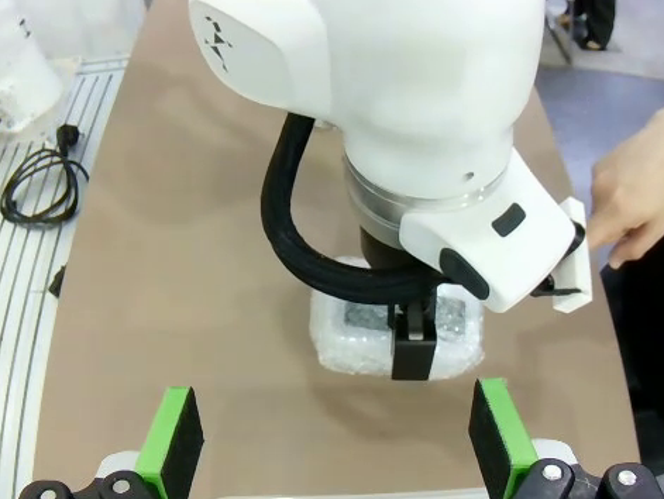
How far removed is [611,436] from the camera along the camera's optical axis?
1.415 feet

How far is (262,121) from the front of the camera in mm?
634

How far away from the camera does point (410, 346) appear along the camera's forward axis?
1.066ft

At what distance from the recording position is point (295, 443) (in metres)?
0.43

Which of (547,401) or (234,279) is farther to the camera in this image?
(234,279)

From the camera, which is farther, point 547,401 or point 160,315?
point 160,315

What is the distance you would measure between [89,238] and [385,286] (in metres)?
0.41

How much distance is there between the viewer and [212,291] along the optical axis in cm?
51.3

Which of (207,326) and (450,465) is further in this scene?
(207,326)

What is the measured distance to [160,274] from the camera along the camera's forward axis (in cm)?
52.3

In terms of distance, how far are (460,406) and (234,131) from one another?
41.8 cm

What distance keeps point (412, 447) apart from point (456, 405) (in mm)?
58

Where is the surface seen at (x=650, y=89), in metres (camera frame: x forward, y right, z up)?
(2.094, 1.562, 0.785)

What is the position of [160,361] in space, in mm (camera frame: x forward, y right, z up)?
(474, -167, -109)

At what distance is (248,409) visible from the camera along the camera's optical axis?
451 millimetres

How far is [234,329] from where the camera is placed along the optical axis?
49.2cm

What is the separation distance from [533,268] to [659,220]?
0.21 meters

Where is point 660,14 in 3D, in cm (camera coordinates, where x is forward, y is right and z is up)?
(249.9, 205.1, 146.4)

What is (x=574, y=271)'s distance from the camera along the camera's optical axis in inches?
11.49

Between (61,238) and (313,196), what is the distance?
0.41 metres

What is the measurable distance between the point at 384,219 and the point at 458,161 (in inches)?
2.27
